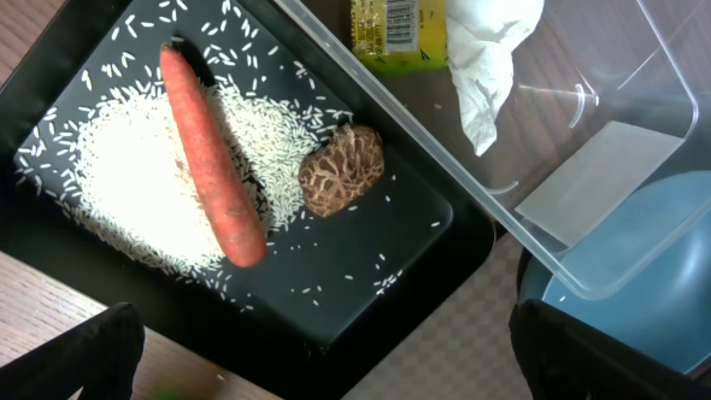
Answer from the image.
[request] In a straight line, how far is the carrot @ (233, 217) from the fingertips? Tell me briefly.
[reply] Something like 0.145 m.
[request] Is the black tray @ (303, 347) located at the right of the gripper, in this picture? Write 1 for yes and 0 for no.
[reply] 0
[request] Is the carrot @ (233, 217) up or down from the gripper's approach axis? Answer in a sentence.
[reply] Move down.
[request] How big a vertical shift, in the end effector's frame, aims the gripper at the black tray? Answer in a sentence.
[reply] It's 0.180 m down.
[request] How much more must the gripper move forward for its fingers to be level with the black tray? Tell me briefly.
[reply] Around 0.149 m forward.
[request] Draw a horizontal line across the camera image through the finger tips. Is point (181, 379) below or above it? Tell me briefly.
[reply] Point (181, 379) appears below the finger tips in the camera image.
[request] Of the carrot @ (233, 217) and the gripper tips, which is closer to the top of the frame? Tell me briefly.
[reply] The carrot @ (233, 217) is closer to the top edge than the gripper tips.
